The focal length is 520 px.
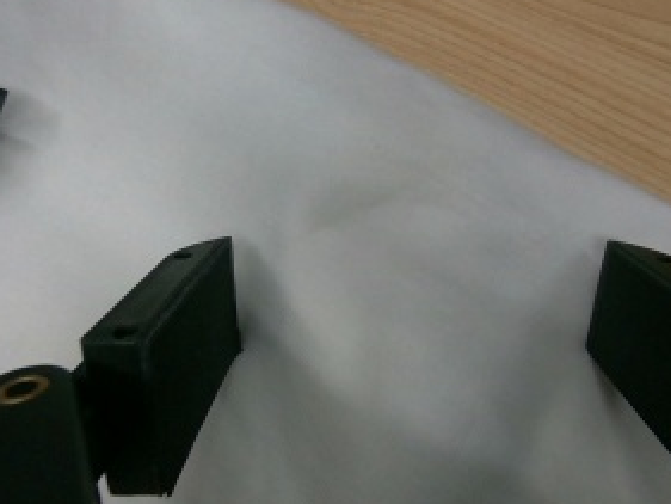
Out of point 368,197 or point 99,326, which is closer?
point 99,326

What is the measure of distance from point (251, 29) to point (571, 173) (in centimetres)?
8.6

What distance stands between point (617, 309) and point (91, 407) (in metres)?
0.08

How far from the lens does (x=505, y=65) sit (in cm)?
12.7

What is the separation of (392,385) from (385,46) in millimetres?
88

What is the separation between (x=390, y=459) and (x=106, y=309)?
0.06m

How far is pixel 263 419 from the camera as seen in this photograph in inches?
4.00

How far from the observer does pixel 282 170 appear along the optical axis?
0.339 feet

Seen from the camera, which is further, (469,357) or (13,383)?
(469,357)

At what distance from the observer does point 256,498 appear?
97 mm

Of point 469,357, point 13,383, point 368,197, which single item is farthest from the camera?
point 368,197

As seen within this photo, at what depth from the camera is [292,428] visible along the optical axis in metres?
0.10

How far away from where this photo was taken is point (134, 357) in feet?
0.21

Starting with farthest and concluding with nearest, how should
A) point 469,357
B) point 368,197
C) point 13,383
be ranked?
1. point 368,197
2. point 469,357
3. point 13,383

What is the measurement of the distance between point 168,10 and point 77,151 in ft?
0.17

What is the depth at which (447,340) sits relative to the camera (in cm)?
9.0

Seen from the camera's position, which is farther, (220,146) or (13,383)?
(220,146)

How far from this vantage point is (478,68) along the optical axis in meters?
0.13

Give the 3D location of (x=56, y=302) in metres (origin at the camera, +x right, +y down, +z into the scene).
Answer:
(-0.052, 0.009, 0.099)

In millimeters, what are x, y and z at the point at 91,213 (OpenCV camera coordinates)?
(-48, -8, 105)

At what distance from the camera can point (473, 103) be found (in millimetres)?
123

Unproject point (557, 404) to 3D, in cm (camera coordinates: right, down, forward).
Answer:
(3.7, 2.6, 8.5)

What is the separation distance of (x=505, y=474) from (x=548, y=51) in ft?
0.33
